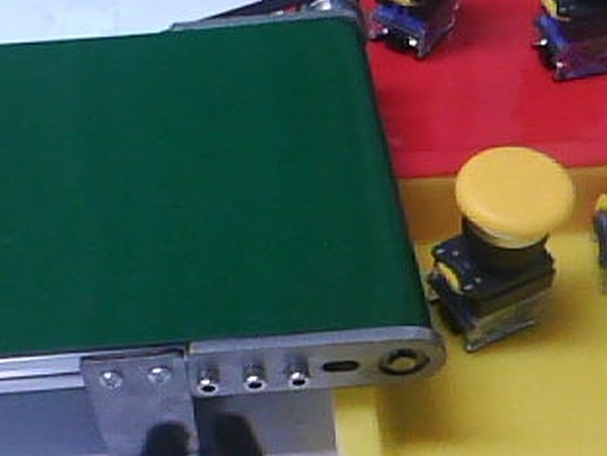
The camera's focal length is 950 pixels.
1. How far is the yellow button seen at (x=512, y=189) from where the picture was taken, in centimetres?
roughly 31.4 centimetres
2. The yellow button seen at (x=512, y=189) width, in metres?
roughly 0.035 metres
